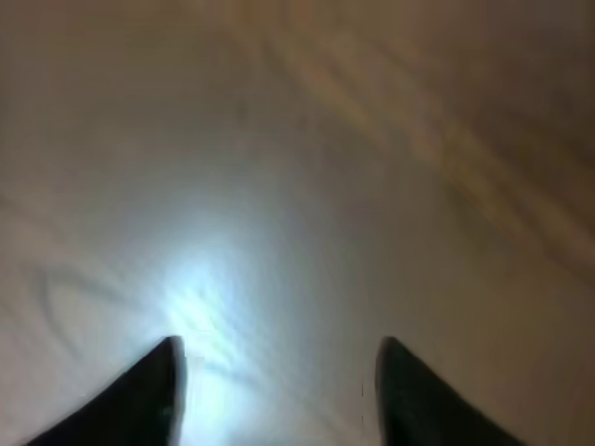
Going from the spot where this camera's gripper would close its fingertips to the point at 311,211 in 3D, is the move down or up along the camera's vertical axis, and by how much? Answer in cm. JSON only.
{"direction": "up", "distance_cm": 4.2}

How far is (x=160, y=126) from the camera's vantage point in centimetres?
26.6

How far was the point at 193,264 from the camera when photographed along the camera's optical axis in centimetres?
27.0

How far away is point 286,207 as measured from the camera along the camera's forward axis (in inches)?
10.13

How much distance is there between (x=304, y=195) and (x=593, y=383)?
0.658 feet

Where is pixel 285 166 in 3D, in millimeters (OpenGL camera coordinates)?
(-8, 36, -255)

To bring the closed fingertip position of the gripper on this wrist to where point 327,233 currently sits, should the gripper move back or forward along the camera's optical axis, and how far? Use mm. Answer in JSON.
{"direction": "forward", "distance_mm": 160}

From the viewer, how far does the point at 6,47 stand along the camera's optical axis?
0.915 ft

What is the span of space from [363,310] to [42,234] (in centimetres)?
23.6

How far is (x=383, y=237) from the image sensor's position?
0.250 meters

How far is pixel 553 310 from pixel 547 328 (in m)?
0.012

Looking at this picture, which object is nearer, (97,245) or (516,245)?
(516,245)

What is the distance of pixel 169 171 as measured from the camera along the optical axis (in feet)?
0.878

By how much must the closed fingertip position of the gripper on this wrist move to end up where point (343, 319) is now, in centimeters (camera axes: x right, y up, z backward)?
(3.4, -2.7, -16.2)

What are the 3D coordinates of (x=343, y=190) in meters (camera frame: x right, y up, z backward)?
(0.028, 0.020, -0.251)

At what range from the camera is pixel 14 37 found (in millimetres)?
277

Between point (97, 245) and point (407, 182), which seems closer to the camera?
point (407, 182)

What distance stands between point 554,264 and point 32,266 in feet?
1.146

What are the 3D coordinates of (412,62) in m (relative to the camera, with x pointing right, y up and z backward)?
(0.067, 0.095, -0.239)

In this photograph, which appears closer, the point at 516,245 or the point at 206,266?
the point at 516,245

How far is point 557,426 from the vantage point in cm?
24.3

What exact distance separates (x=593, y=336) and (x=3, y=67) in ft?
1.396

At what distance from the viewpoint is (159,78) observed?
26.3cm

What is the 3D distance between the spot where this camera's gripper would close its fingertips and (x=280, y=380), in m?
0.186

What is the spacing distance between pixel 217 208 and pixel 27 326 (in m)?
0.178
